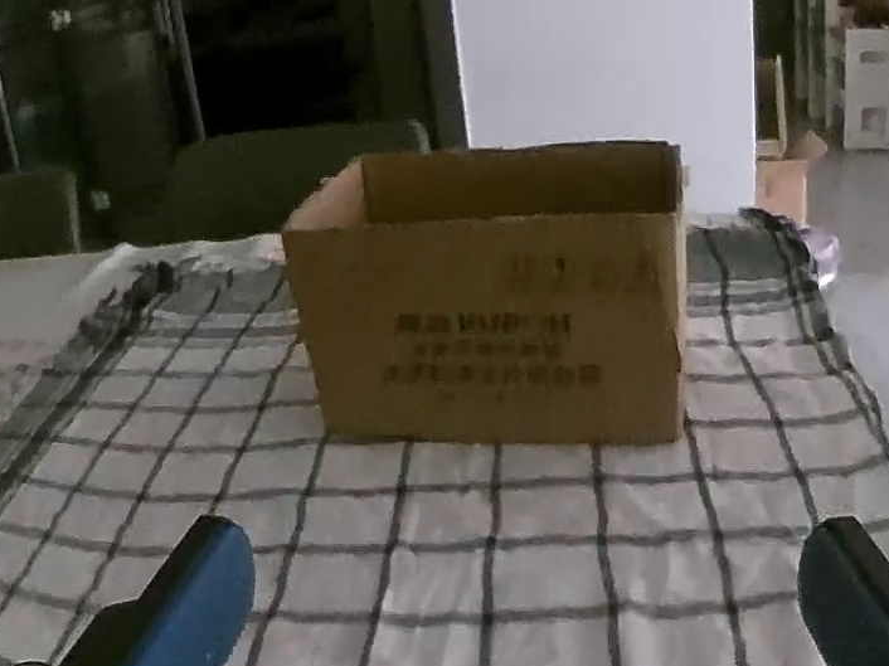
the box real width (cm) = 23
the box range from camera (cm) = 43
